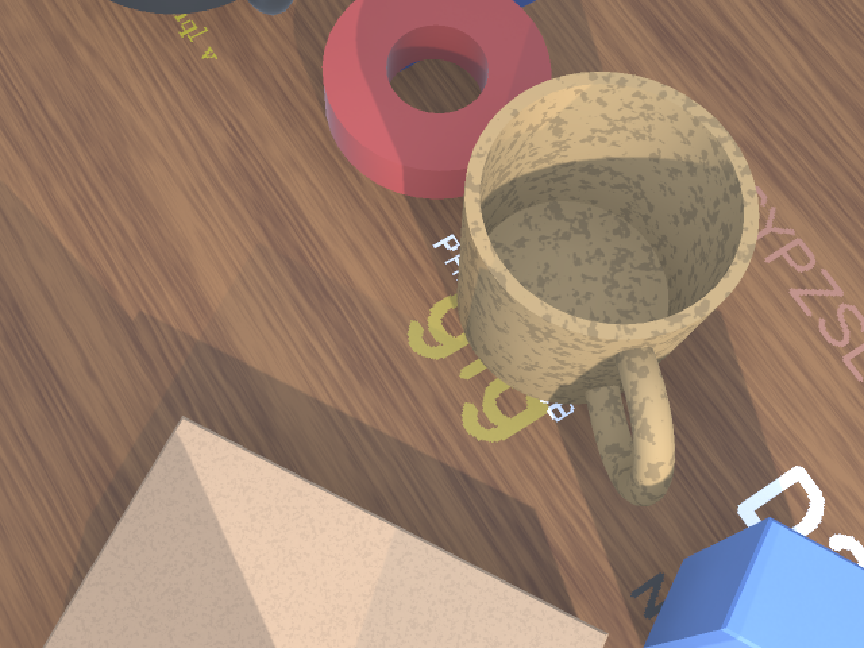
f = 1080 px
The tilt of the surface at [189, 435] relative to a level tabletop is 0°.
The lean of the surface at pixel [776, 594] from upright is 90°.
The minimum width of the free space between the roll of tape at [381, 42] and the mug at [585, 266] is 0.9 centimetres.
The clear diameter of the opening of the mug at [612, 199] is 6.6 centimetres.
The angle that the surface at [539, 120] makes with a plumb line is 2°.
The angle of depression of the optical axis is 70°.
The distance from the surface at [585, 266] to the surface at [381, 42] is 9.5 centimetres.
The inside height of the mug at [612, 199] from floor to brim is 6.3 centimetres.
